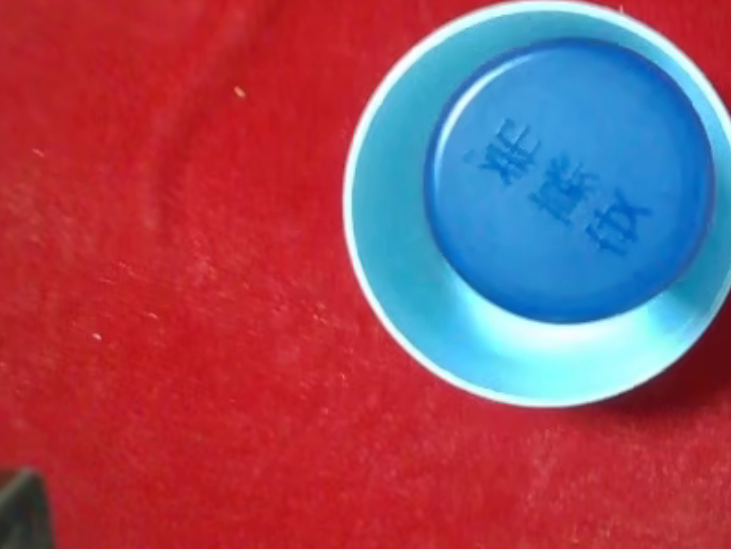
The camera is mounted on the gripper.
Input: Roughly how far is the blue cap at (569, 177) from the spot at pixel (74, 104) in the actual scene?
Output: Approx. 25.2 cm.
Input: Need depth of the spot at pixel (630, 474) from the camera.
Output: Approx. 37.2 cm.
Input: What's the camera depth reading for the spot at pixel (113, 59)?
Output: Approx. 38.9 cm.
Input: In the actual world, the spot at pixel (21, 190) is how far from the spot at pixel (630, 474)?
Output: Approx. 23.4 cm.
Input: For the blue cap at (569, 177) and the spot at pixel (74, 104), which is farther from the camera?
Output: The spot at pixel (74, 104).
